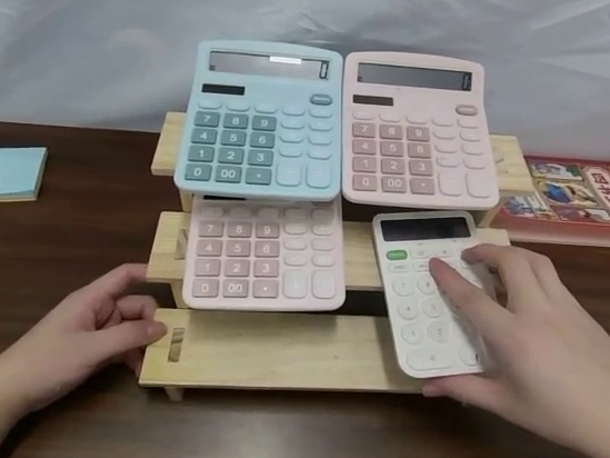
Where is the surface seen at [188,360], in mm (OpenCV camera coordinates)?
(-91, 114, 421)

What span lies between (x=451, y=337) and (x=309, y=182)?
0.16 meters

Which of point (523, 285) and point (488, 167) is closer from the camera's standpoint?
point (523, 285)

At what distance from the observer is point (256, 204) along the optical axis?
1.355ft

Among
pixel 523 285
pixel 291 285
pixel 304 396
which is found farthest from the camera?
pixel 304 396

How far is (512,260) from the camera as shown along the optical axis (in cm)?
35.9

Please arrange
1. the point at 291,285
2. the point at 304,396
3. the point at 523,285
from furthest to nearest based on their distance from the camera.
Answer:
the point at 304,396 > the point at 291,285 > the point at 523,285

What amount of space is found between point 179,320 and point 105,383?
0.09 m

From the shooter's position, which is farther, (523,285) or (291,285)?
(291,285)

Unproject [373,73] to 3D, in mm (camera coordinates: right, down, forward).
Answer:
(56, -143, 413)

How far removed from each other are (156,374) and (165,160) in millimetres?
183

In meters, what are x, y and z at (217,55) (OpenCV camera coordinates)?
(-0.071, -0.155, 0.405)

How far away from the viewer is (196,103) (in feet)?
1.30

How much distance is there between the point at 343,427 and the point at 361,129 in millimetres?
277

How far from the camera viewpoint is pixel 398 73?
414 millimetres

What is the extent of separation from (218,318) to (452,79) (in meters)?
0.30

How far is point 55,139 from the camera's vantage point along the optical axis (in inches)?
28.05

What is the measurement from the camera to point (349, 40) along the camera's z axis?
46.7 cm

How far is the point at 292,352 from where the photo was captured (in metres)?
0.43

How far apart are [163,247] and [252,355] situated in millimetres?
119

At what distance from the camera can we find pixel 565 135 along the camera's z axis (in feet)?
1.98

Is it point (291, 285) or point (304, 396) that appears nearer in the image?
point (291, 285)

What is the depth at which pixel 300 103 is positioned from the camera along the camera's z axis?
400 millimetres
